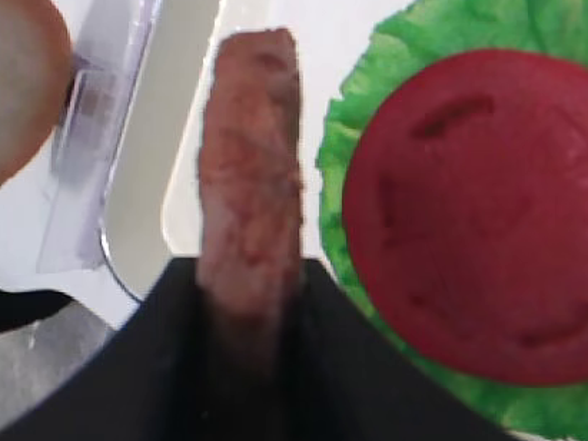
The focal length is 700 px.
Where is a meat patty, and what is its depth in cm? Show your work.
Position in the image: (249, 267)
Opposite edges: (198, 277), (299, 277)
Apparent size = 299 - 198 = 101 px
True size ≈ 1.5 cm
Depth = focal length · true size / apparent size = 700 · 1.5 / 101 = 10.4 cm
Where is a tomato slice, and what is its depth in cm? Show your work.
Position in the image: (514, 214)
Opposite edges: (447, 366), (576, 64)
Apparent size = √((576 - 447)² + (366 - 64)²) = 328 px
True size ≈ 8.1 cm
Depth = focal length · true size / apparent size = 700 · 8.1 / 328 = 17.3 cm
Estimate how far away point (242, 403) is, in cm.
10.2
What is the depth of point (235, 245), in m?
0.100
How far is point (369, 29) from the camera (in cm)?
22.8
